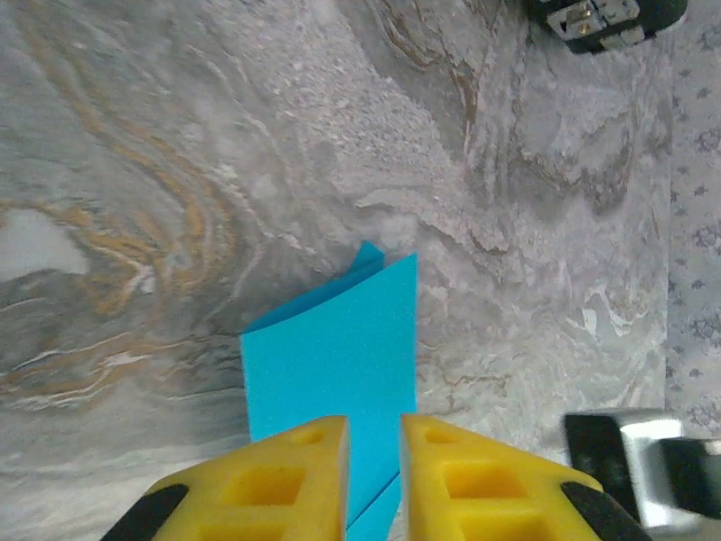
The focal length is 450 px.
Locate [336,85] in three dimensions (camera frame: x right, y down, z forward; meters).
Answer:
(-0.009, -0.071, 0.173)

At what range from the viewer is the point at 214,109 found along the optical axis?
0.463ft

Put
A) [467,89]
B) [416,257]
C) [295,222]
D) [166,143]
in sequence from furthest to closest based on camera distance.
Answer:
[467,89] > [416,257] > [295,222] > [166,143]

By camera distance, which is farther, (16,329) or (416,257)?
(416,257)

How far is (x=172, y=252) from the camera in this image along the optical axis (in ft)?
0.442

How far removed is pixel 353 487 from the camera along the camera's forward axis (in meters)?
0.184

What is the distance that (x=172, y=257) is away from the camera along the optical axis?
13.5 cm

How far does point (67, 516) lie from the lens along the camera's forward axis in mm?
120

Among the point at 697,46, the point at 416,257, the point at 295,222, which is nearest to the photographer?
the point at 295,222

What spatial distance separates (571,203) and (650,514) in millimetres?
222

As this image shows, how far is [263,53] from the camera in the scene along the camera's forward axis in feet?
0.496

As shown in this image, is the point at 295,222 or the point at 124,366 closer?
the point at 124,366

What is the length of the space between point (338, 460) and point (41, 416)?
89 mm

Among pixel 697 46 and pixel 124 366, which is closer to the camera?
pixel 124 366

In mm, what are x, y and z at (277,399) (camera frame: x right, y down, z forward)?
(-28, 43, 151)

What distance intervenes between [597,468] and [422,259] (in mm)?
111

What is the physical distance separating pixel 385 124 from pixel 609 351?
1.037 feet

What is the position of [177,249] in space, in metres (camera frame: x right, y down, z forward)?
(-0.055, -0.006, 0.136)

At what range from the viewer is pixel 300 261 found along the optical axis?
0.166 m

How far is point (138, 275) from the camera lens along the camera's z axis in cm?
12.8

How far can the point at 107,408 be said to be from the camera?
125 mm

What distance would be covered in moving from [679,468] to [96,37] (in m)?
0.218

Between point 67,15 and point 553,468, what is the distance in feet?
0.485
